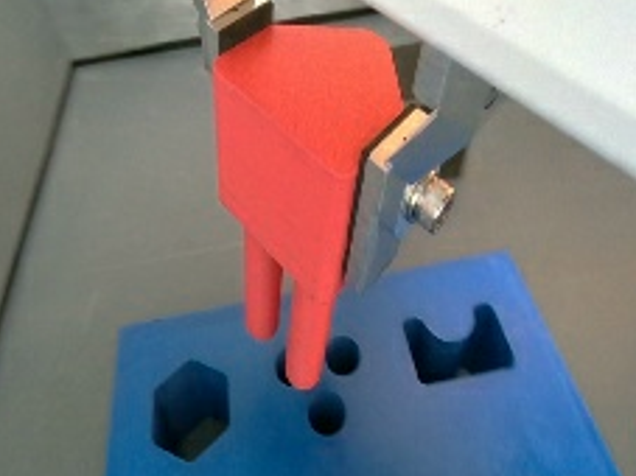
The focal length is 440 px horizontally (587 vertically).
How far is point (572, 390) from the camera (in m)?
0.21
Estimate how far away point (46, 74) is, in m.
0.46
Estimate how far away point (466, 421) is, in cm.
20.7
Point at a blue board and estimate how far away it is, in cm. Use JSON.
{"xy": [446, 443], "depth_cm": 20.3}
